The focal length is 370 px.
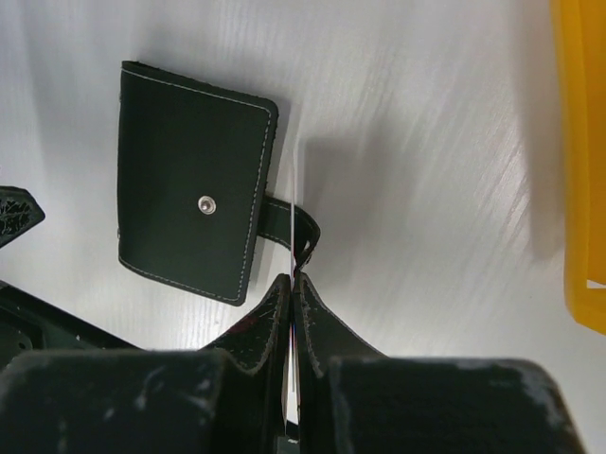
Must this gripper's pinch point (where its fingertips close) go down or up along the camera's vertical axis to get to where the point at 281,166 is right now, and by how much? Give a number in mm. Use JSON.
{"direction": "up", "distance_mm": 49}

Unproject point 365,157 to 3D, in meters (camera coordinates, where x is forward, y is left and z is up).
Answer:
(0.155, -0.026, 0.030)

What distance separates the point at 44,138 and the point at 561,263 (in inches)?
10.45

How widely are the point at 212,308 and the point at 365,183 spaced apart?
11.7cm

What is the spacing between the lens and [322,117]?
0.155 meters

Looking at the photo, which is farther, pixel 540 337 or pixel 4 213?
pixel 540 337

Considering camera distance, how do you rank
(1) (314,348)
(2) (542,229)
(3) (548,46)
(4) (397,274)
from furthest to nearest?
(4) (397,274), (2) (542,229), (3) (548,46), (1) (314,348)

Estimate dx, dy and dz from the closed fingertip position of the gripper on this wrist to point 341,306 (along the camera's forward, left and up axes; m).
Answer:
(0.037, -0.023, -0.018)

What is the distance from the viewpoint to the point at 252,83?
15.8cm

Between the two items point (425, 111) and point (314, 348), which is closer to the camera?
point (314, 348)

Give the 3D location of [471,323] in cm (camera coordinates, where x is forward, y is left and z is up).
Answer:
(16.7, -7.6, -4.2)

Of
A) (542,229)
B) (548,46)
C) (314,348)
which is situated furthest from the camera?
(542,229)

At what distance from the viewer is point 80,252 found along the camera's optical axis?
23.4 centimetres

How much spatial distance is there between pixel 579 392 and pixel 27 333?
34.4 cm

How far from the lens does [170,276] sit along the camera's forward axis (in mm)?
194

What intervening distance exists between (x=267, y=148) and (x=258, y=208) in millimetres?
27

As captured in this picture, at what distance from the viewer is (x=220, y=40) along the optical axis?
0.512 ft

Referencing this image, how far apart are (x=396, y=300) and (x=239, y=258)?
7.7 cm

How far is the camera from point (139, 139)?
17.1cm

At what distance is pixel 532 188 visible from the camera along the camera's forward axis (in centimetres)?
13.9

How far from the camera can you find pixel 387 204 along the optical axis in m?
0.159

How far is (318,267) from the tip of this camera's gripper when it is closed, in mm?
34

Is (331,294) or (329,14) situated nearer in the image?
(329,14)

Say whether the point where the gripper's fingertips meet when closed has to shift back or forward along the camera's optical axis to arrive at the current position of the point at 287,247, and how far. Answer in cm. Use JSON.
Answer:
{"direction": "forward", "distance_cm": 3.1}

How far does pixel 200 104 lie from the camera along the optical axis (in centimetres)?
15.5

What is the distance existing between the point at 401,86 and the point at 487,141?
0.125 ft

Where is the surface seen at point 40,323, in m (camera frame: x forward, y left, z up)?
(0.274, 0.196, -0.069)
